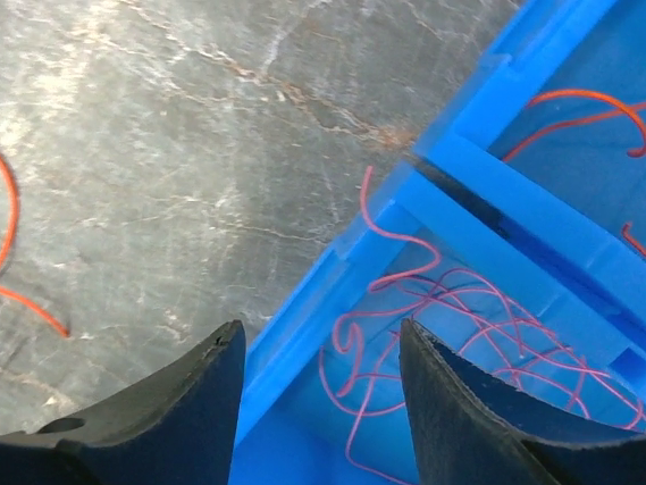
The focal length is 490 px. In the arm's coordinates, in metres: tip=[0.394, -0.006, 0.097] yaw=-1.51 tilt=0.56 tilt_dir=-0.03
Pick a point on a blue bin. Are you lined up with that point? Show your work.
Blue bin: pixel (606, 46)
Going straight down, the gripper lands at: (315, 281)
Error right in the image ≈ 0.124 m
Error up in the image ≈ 0.089 m
Image right, in the arm's axes = (cos(yaw), sin(yaw)) = (cos(-1.51), sin(-1.51)) = (0.061, -0.998)
Image up, in the arm's axes = (-sin(yaw), cos(yaw)) = (0.998, 0.061)
Move = error right × image right + error up × image up = 0.124 × (0.061, -0.998) + 0.089 × (0.998, 0.061) = (0.096, -0.118) m
New position = tip + move = (0.394, -0.006) + (0.096, -0.118) = (0.490, -0.124) m
Length of the move = √(0.096² + (-0.118)²) = 0.152 m
Lined up (within 0.02 m)? 0.152 ≥ 0.02, so no
